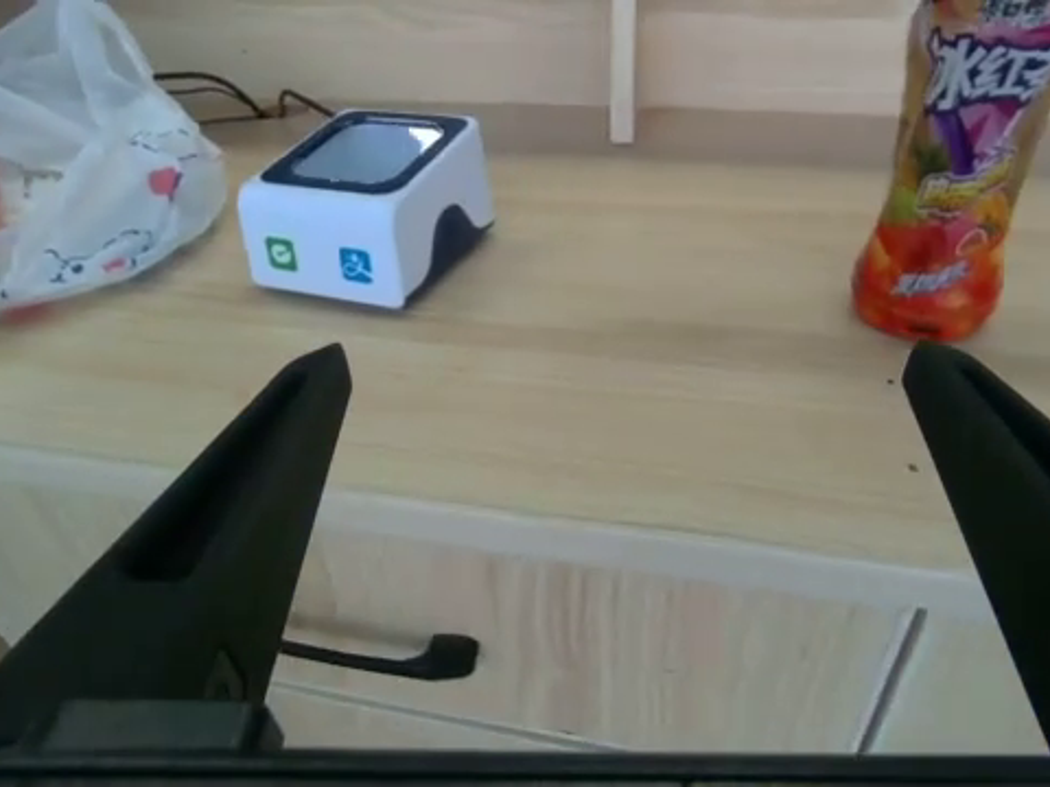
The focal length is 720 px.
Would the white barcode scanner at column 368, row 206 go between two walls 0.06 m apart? No
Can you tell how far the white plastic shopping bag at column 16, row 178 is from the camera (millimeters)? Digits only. 519
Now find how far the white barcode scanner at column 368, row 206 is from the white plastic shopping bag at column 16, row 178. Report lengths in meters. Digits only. 0.37
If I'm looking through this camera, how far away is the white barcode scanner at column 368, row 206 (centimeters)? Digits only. 34
